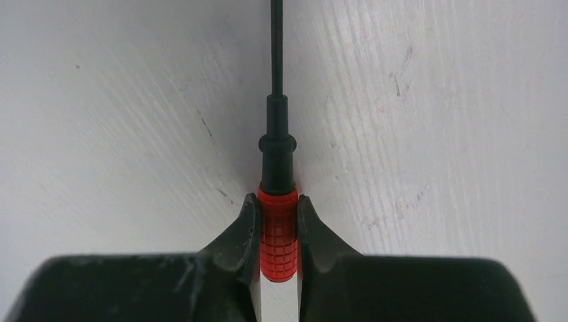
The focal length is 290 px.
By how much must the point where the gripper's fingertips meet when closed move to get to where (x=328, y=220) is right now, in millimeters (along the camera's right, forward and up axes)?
(26, 16, -15)

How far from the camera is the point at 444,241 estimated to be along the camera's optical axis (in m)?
0.18

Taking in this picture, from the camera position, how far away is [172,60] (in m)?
0.12

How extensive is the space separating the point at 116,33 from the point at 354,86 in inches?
3.89

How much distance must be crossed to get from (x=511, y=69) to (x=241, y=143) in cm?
12.2

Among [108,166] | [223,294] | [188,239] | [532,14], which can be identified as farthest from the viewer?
[188,239]

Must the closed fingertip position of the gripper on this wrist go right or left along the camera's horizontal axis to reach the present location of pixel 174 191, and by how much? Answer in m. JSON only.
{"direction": "left", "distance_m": 0.057}

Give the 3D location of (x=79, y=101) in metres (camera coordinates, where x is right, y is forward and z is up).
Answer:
(-0.091, 0.127, 0.027)

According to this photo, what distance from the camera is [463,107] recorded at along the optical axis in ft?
0.43

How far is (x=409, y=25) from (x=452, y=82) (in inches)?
1.29

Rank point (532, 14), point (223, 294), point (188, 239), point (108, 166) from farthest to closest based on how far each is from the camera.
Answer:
point (188, 239)
point (108, 166)
point (532, 14)
point (223, 294)

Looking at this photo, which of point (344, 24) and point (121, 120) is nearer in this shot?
point (344, 24)

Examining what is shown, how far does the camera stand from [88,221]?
16.5cm

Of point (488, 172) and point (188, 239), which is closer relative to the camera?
point (488, 172)

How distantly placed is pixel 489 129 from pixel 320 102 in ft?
0.27

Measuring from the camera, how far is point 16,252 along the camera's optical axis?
17.9 cm

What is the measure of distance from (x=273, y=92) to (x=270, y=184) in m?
0.04

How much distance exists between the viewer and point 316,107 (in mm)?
130

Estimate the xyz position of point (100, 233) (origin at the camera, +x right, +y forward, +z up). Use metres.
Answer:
(-0.110, 0.170, -0.041)

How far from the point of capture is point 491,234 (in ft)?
0.57

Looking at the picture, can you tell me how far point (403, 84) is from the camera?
12.5cm

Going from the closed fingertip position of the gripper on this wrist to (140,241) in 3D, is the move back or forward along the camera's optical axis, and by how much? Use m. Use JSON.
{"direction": "forward", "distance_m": 0.025}

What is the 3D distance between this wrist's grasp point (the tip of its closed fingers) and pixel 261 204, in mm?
24

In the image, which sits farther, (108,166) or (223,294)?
(108,166)

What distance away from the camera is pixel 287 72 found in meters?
0.12

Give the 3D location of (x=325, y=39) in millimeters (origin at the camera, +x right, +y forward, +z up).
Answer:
(16, 115, 49)

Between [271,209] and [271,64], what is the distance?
0.06 meters
